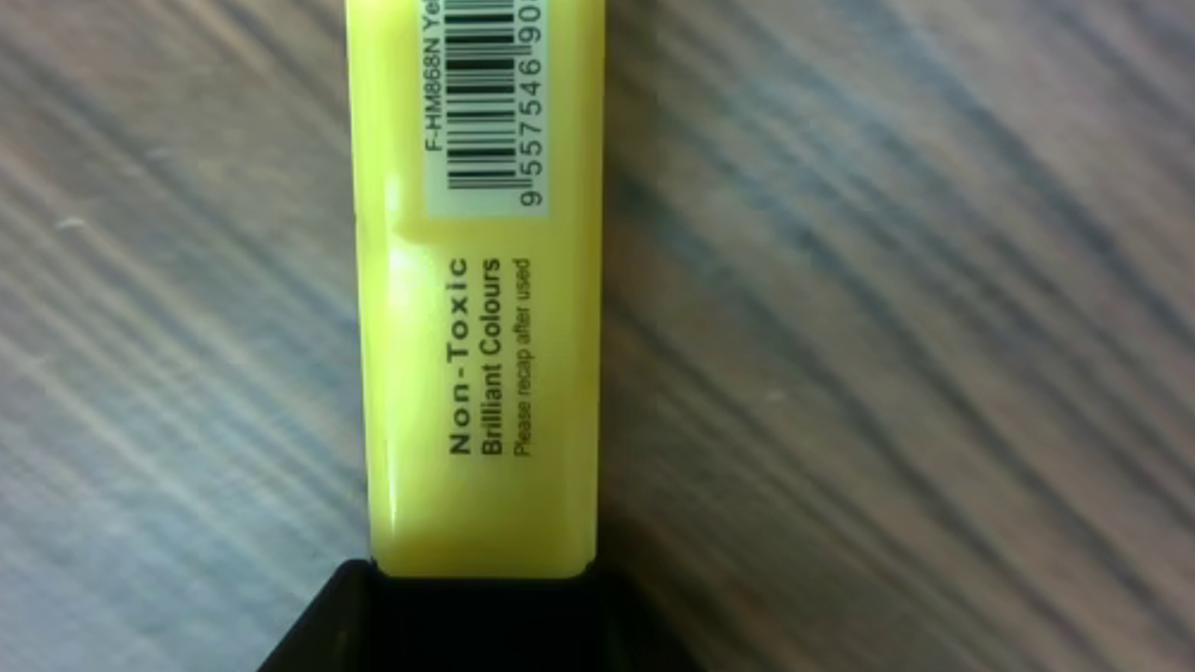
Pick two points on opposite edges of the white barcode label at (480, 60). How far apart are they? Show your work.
Actual size ≈ 1.2 cm
Edge pixels: (422, 61), (547, 59)
Apparent size = √((547 − 422)² + (61 − 59)²) = 125 px
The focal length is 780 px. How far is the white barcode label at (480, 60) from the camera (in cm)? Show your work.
Depth = focal length × actual size / apparent size = 780 × 1.2 / 125 = 7.5 cm
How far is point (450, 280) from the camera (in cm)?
7.6
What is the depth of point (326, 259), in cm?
9.4
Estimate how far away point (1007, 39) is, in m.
0.082
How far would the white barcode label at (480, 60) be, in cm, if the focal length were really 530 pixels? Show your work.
Depth = focal length × actual size / apparent size = 530 × 1.2 / 125 = 5.1 cm
